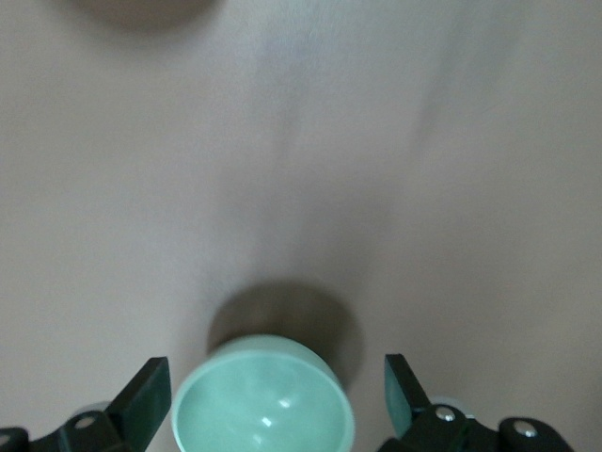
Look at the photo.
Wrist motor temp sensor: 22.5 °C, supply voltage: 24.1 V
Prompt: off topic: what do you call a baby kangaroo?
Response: A joey

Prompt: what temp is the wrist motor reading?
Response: 22.5 °C

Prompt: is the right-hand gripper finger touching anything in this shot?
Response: No, nothing

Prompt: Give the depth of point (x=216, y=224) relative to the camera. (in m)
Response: 0.281 meters

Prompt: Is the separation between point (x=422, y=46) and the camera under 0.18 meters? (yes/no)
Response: no

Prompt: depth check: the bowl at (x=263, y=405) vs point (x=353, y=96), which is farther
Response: the bowl at (x=263, y=405)

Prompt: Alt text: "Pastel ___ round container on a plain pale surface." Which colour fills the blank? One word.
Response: Green

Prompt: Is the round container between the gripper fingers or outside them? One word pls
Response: Between

